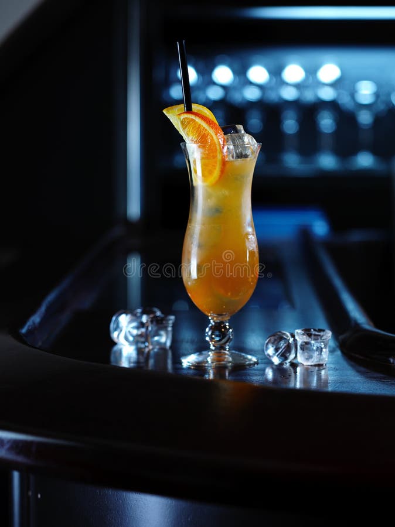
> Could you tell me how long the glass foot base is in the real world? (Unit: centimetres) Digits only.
6.7
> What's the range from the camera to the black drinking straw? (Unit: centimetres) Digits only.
99.4
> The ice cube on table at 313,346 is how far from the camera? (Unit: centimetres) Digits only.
91.1
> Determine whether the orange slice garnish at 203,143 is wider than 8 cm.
No.
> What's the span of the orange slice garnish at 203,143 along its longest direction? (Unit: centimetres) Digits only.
7.6
